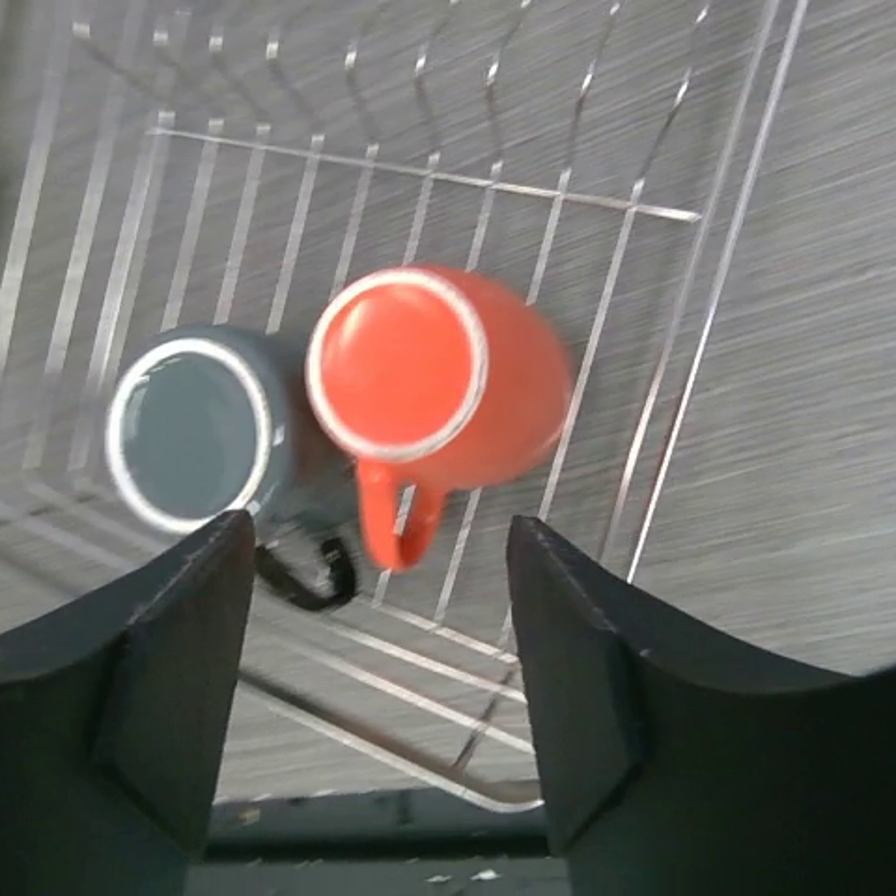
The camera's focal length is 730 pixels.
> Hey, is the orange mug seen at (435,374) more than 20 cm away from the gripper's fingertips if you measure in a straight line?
no
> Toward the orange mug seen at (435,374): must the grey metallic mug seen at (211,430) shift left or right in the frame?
right
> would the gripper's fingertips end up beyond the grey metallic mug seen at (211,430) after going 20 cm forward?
yes
